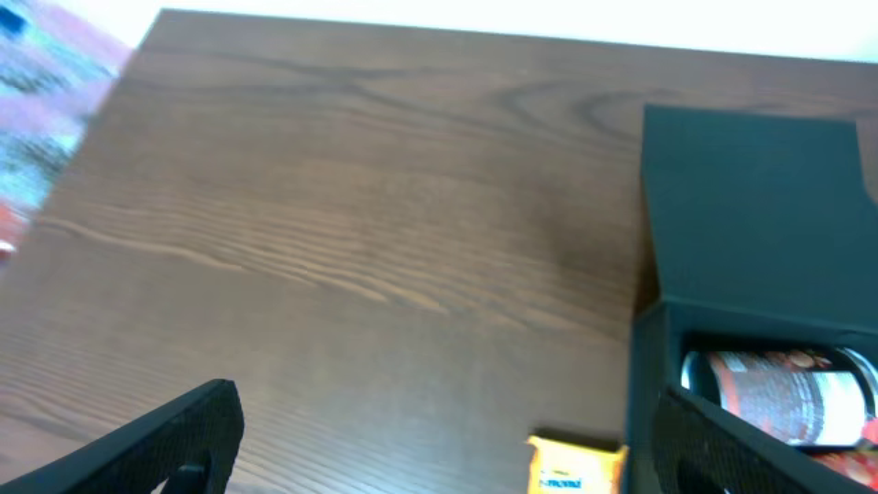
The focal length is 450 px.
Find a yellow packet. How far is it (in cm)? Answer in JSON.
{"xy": [571, 468], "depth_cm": 33.8}
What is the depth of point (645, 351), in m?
0.35
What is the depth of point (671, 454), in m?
0.09
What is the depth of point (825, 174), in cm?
42.3
